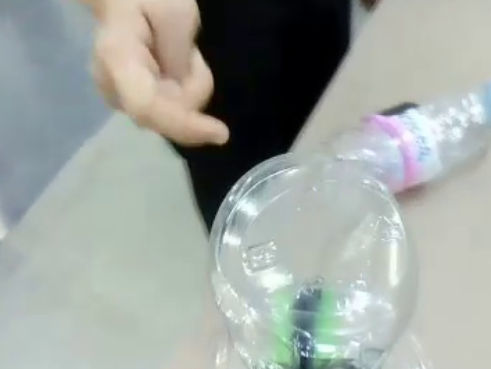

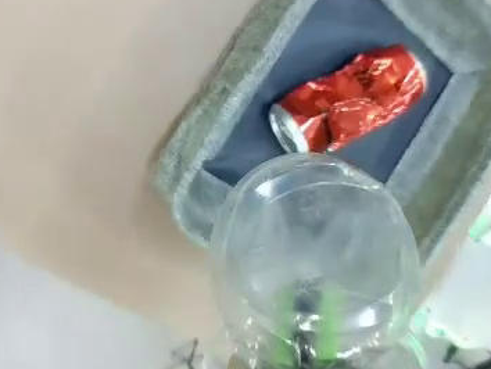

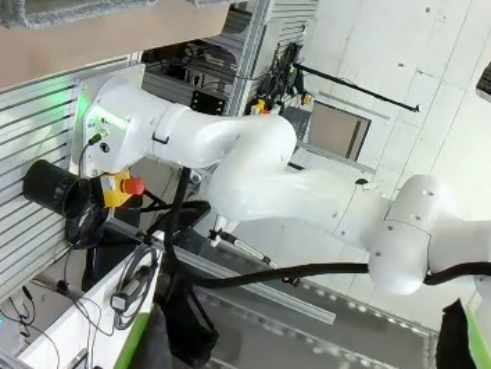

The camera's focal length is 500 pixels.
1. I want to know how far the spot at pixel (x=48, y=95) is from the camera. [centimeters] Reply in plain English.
Close to 83 centimetres.
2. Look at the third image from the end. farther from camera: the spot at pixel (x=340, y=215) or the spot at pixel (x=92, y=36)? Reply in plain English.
The spot at pixel (x=92, y=36) is more distant.
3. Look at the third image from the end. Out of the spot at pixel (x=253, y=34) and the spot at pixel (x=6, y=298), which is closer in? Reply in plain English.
Closer: the spot at pixel (x=253, y=34)
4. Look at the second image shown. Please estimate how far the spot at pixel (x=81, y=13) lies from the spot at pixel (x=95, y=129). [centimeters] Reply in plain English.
Roughly 9 centimetres in a straight line.
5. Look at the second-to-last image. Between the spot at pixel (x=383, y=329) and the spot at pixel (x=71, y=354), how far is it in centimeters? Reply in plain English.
It comes to 146 centimetres.
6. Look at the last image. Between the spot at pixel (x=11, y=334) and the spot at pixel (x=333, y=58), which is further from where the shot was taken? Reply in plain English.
That would be the spot at pixel (x=333, y=58).
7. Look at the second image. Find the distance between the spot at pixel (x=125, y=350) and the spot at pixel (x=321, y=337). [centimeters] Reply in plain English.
Close to 145 centimetres.
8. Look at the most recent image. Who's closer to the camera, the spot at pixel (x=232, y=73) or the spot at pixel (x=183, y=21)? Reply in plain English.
The spot at pixel (x=183, y=21) is in front.
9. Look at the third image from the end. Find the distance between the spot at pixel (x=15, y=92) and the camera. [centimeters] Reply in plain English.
It's roughly 212 centimetres from the lens.
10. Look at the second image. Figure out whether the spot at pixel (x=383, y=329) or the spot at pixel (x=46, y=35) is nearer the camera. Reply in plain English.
The spot at pixel (x=383, y=329) is nearer the lens.
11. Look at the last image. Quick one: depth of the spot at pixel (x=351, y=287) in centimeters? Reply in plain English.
Roughly 411 centimetres from the viewpoint.
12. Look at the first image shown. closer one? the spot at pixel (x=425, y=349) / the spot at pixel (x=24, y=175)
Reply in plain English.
The spot at pixel (x=425, y=349) is in front.
